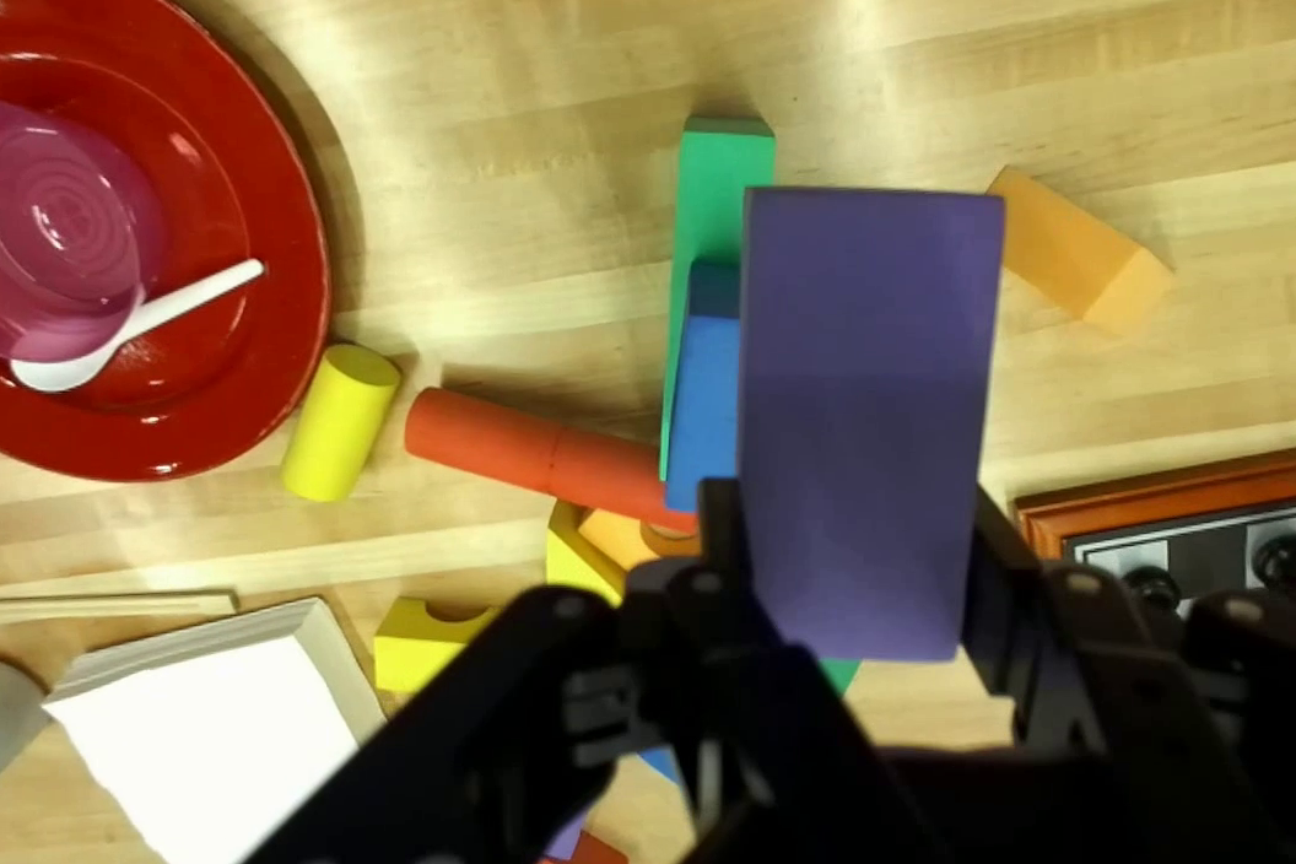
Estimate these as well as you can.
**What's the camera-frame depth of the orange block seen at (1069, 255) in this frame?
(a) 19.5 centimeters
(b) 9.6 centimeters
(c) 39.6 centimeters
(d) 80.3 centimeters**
(c)

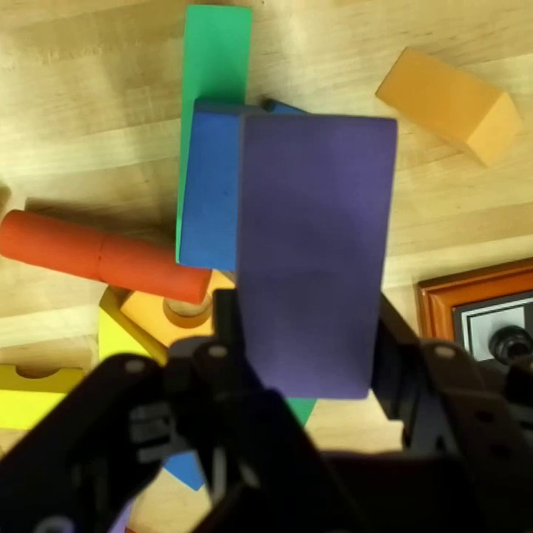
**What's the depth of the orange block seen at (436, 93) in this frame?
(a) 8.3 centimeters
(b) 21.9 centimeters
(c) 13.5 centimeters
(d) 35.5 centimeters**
(d)

